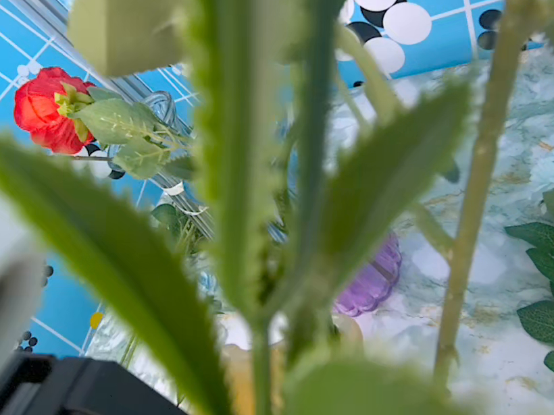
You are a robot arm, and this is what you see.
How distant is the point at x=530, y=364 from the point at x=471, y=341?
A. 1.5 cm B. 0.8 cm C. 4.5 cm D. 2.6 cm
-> C.
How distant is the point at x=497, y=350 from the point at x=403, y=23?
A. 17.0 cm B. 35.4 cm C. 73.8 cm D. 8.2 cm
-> B.
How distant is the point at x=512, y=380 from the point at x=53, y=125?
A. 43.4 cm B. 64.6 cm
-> A.
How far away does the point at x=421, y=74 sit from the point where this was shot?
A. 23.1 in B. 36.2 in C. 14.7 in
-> A.
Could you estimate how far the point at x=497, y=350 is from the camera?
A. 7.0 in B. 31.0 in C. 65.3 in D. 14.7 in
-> D.
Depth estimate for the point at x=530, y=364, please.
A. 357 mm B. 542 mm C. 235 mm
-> A.
